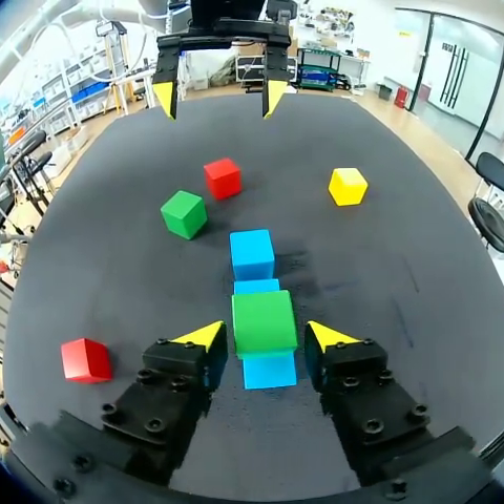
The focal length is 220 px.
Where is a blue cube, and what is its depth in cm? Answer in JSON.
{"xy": [251, 247], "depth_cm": 16.3}
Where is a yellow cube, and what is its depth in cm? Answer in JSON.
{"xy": [347, 188], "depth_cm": 22.0}
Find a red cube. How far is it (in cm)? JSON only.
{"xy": [223, 173], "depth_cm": 21.5}
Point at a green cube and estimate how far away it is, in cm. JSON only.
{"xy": [184, 212], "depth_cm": 18.1}
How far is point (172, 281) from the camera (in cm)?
17.4
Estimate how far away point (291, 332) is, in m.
0.10
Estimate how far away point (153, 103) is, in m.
2.06
